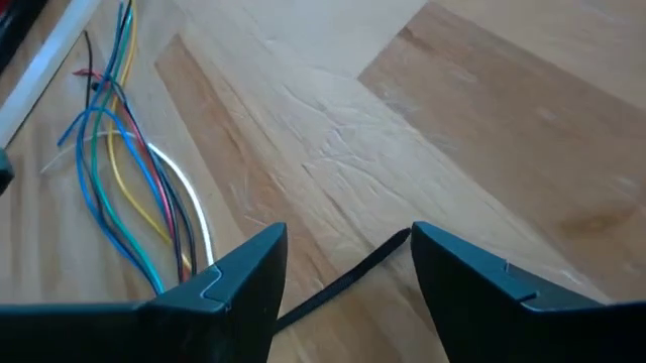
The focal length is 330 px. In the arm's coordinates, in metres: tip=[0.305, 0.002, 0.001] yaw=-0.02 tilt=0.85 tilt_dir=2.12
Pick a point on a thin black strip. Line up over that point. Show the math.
Thin black strip: pixel (343, 282)
Spot straight below the gripper: (373, 243)
Gap right in the picture ≈ -0.013 m
Gap up in the picture ≈ -0.014 m
Picture right, in the arm's axes = (cos(yaw), sin(yaw)) = (cos(-0.02), sin(-0.02)) = (1.000, -0.020)
Picture up, in the arm's axes = (-sin(yaw), cos(yaw)) = (0.020, 1.000)
Move = gap right × picture right + gap up × picture up = -0.013 × (1.000, -0.020) + (-0.014) × (0.020, 1.000) = (-0.013, -0.014) m
Goal = tip + move = (0.305, 0.002) + (-0.013, -0.014) = (0.292, -0.012) m
Distance to move = √((-0.013)² + (-0.014)²) = 0.019 m
Lined up to begin with (within 0.02 m)? 0.019 < 0.02, so yes
